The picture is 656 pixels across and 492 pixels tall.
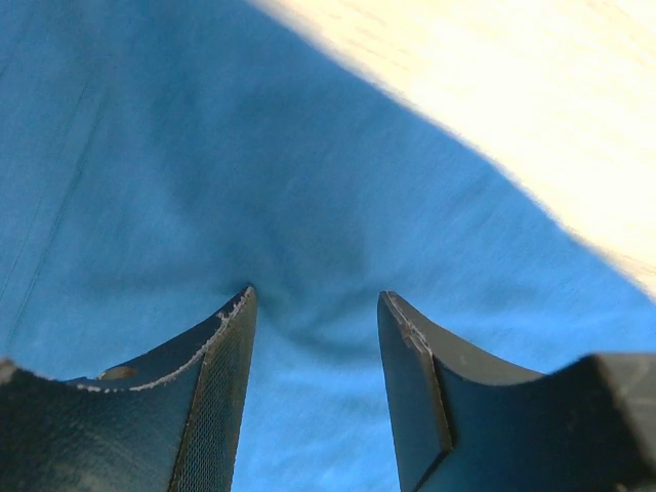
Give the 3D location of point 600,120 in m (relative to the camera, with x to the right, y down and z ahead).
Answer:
(0.123, -0.058, 0.180)

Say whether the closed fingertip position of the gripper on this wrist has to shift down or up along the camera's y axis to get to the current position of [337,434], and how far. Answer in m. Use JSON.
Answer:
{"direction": "down", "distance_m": 0.071}

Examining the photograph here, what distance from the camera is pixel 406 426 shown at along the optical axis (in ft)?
0.326

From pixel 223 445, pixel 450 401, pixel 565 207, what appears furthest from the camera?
pixel 565 207

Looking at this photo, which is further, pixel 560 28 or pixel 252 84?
pixel 560 28

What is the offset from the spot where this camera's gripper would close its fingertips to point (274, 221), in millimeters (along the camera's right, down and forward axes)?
(-17, -28, 0)

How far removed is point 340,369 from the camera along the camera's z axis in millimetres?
180

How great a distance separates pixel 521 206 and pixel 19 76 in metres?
0.191

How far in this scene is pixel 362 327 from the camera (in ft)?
0.580

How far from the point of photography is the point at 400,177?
0.160 meters

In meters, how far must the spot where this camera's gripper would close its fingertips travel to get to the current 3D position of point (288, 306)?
0.019

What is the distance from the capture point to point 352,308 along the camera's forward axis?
17.1 centimetres

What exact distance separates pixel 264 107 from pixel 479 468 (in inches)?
4.76

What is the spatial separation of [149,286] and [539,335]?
18.9cm

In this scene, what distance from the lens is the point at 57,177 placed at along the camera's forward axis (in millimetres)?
127

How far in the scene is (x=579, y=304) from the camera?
0.210 meters

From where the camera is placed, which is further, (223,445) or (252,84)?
(252,84)

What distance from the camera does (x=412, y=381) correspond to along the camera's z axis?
0.303 ft

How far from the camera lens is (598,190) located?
19.2 cm

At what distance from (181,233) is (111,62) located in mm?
57

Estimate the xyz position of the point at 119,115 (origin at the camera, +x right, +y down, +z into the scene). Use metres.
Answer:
(-0.066, -0.042, 0.126)

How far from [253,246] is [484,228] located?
0.101m

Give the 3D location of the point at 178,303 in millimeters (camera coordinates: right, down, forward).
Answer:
(-56, 21, 150)

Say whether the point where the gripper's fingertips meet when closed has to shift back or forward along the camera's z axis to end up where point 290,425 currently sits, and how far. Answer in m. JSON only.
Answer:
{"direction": "forward", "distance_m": 0.033}

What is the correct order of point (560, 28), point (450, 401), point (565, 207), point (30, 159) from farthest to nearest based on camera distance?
point (565, 207) > point (560, 28) > point (30, 159) > point (450, 401)

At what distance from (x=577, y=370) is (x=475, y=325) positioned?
6.42 inches

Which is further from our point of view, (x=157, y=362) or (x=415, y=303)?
(x=415, y=303)
